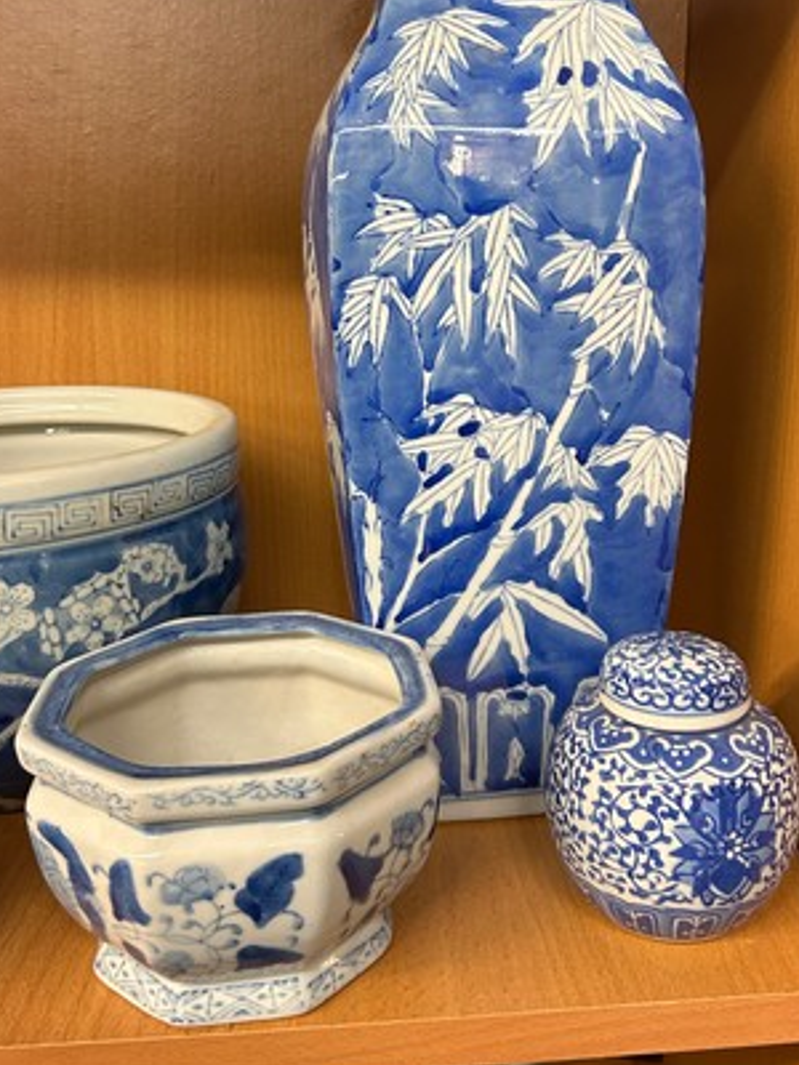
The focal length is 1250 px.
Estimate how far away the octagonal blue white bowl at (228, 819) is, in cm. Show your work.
Endpoints: (23, 811), (438, 811)
True size ≈ 15.0 cm
Size in the image = 438 − 23 = 415 px
Depth = focal length × true size / size in the image = 1250 × 15.0 / 415 = 45.2 cm
